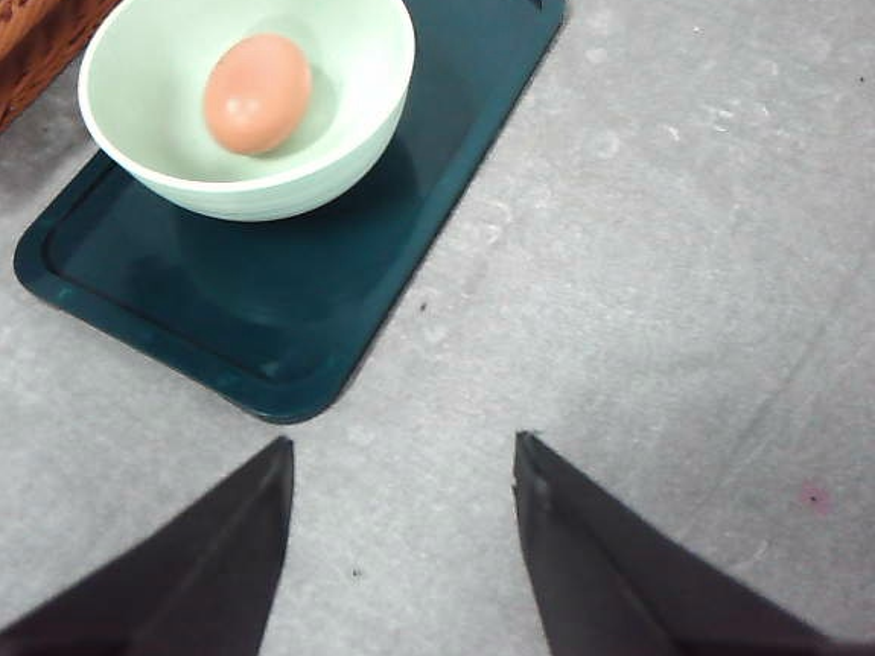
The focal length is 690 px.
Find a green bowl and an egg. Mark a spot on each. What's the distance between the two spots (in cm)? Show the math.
Green bowl: pixel (152, 54), depth ≈ 29.5 cm
Egg: pixel (257, 89), depth ≈ 28.9 cm
Gap across the image ≈ 4.9 cm
Depth gap = 29.5 - 28.9 = 0.6 cm
Straight-line distance = √(gap across the image² + depth gap²) = √(4.9² + 0.6²) = 4.9 cm
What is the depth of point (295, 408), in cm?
26.2
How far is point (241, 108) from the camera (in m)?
0.29
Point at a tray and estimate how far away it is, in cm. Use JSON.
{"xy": [268, 312], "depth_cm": 28.7}
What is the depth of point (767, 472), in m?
0.25
